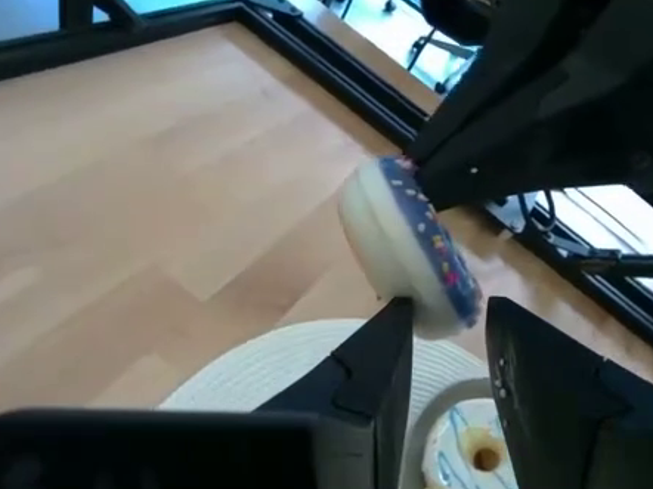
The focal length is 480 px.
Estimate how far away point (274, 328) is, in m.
0.354
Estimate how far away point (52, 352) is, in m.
0.274
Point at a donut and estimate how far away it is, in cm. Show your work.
Location: (411, 247)
Endpoints: (365, 273), (444, 229)
Span in pixels = sqrt((444 - 365)**2 + (273 - 229)**2) = 90 px
Real span ~ 2.1 cm
Depth = focal length * real span / span in pixels = 480 * 2.1 / 90 = 11.2 cm
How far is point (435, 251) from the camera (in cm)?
10.8
